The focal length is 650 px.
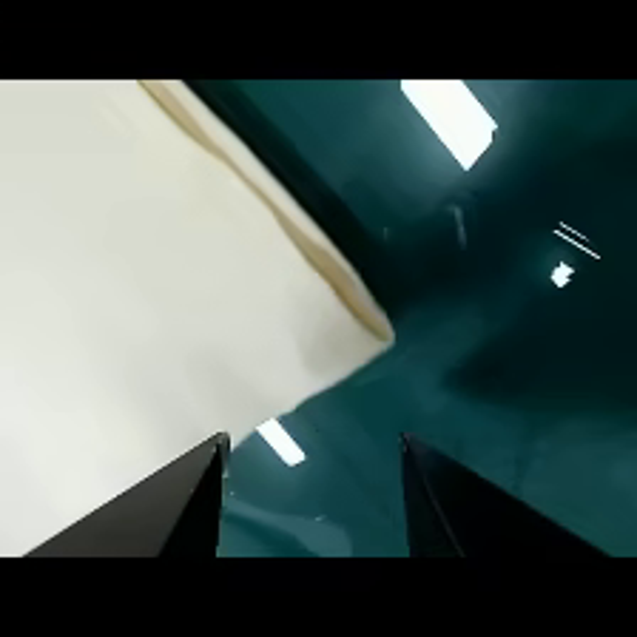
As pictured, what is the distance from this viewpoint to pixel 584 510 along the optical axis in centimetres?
16.2

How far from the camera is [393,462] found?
0.189 meters

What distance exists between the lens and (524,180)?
127 mm

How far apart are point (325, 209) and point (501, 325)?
0.160ft

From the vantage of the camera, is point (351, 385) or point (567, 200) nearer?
point (567, 200)

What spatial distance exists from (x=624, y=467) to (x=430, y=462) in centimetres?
4.4

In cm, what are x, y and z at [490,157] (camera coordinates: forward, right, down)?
(12.8, 4.2, -3.9)

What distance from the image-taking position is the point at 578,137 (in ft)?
0.389

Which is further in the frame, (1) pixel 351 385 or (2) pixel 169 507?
(1) pixel 351 385

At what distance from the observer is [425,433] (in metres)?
0.176

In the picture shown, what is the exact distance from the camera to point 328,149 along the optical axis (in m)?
0.146

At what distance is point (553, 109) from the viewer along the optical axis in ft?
0.388

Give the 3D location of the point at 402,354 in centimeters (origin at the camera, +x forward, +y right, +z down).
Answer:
(16.6, 3.2, 0.0)

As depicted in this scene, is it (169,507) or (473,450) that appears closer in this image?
(169,507)

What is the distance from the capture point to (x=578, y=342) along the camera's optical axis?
0.456 feet

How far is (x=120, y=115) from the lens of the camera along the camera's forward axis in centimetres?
17.2

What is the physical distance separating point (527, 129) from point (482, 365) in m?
0.056

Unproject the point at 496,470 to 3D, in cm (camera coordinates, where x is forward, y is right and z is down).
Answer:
(17.0, 5.7, 3.1)

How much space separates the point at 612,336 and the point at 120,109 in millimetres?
131

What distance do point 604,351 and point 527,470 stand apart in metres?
0.041
